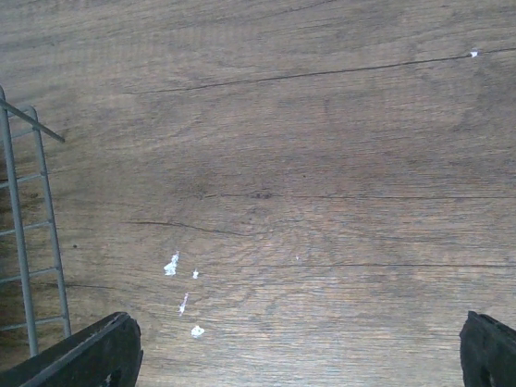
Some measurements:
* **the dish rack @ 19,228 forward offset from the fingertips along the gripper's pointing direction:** 10.0 centimetres
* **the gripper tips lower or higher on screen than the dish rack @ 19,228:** lower
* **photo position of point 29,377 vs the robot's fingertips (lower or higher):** lower
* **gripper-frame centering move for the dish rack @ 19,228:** 15.4 centimetres left, then 2.3 centimetres down
